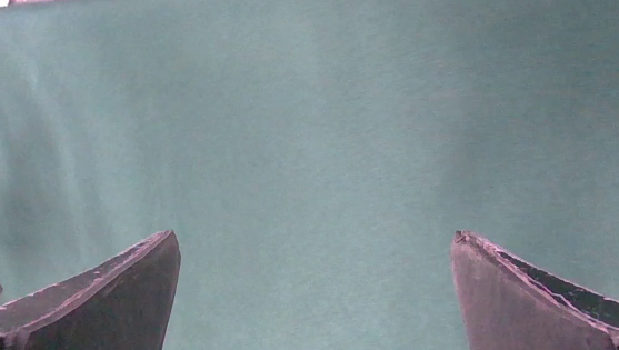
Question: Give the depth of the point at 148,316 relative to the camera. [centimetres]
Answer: Roughly 12.2cm.

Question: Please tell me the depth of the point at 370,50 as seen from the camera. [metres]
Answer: Roughly 0.252m.

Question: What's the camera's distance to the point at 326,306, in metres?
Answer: 0.298m or so.

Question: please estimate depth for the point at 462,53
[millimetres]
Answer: I'd estimate 229mm.

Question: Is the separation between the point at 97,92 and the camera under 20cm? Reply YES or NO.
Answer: NO

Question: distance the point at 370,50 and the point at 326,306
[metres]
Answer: Looks like 0.156m.

